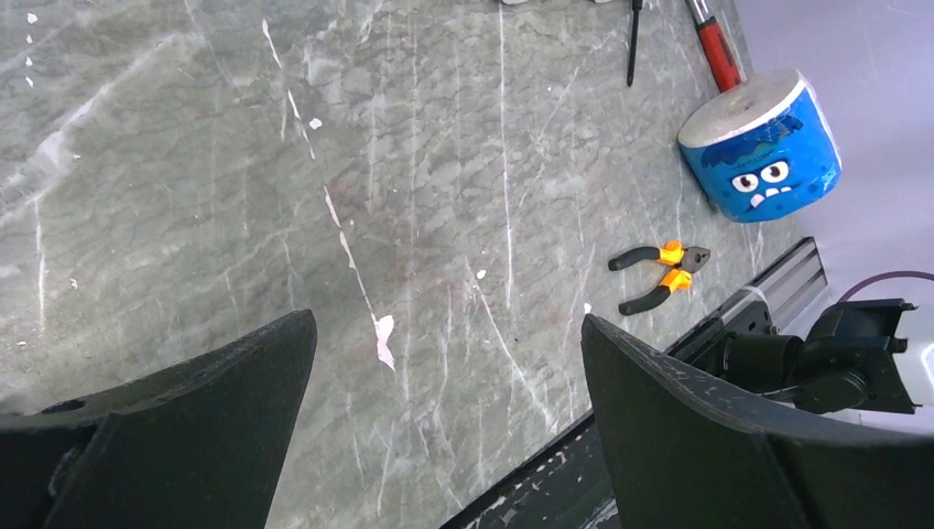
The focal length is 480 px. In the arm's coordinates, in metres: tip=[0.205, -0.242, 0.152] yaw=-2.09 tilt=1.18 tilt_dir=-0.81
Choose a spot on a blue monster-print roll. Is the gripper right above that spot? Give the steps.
Blue monster-print roll: pixel (753, 138)
Where the gripper would land: (309, 339)
Offset right in the picture ≈ 0.341 m
Offset up in the picture ≈ 0.185 m
Picture right, in the arm's axes = (cos(yaw), sin(yaw)) = (cos(-2.09), sin(-2.09)) = (-0.496, -0.868)
Picture up, in the arm's axes = (-sin(yaw), cos(yaw)) = (0.868, -0.496)
Move = offset right × picture right + offset up × picture up = 0.341 × (-0.496, -0.868) + 0.185 × (0.868, -0.496) = (-0.009, -0.388) m
New position = tip + move = (0.205, -0.242) + (-0.009, -0.388) = (0.196, -0.630) m
Distance to move = √((-0.009)² + (-0.388)²) = 0.388 m
Lined up (within 0.02 m)? 0.388 ≥ 0.02, so no
